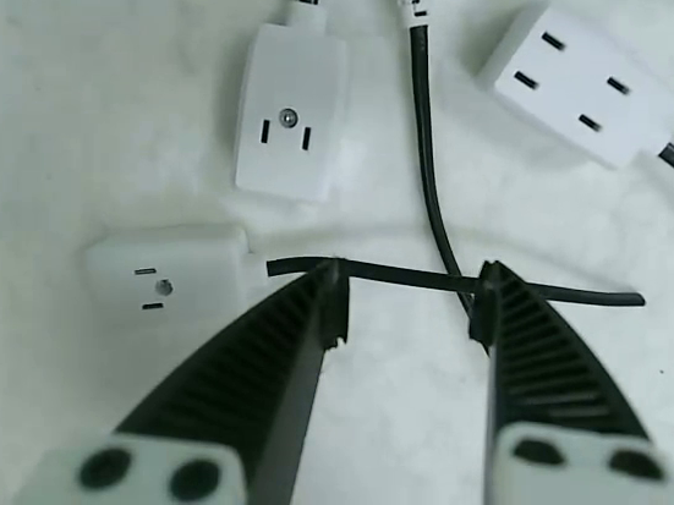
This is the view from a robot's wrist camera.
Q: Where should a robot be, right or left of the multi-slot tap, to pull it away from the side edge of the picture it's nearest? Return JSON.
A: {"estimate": "left"}
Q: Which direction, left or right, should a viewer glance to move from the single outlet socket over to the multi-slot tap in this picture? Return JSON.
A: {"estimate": "right"}
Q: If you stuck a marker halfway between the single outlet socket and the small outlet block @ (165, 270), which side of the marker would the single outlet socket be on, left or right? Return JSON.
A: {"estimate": "right"}
